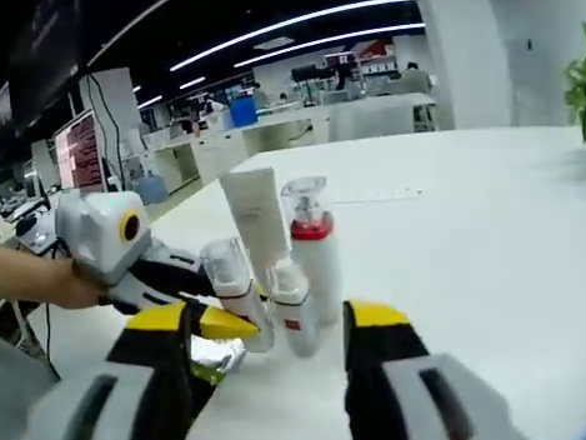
Query: From the camera's point of view, is pixel (340, 16) more than 3 metres away?
1: Yes
2: No
Result: 1
Query: Can you tell how far pixel (89, 61) is from the camera?
1: 1.87 metres
2: 2.76 metres
Result: 2
Query: Pixel (464, 30) and pixel (281, 144): which one is nearer to the camera?
1: pixel (464, 30)
2: pixel (281, 144)
Result: 1
Query: Report the depth value at pixel (201, 294).
1: 0.14 metres
2: 0.24 metres
3: 0.41 metres
Result: 2
Query: So how far away from us is pixel (294, 268) in this picture?
1: 0.11 metres
2: 0.22 metres
Result: 2
Query: Tell me the distance from the viewpoint to pixel (269, 29).
1: 3.73 metres
2: 2.02 metres
Result: 1
